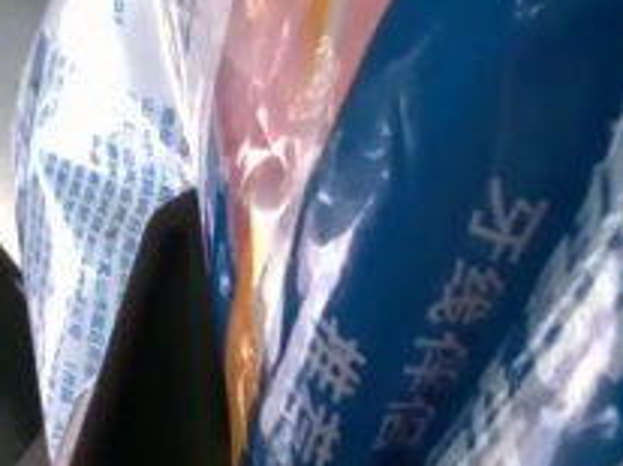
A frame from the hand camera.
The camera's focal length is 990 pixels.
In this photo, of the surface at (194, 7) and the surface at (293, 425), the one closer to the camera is the surface at (293, 425).
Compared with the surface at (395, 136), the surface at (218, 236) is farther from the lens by 1.0 inches.
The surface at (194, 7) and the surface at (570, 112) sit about 1.8 inches from each other.
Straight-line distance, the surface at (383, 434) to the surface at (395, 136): 0.8 inches.
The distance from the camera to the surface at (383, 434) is 2.8 inches.
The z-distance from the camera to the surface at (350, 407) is 2.8 inches.
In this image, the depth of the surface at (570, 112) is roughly 2.3 inches.
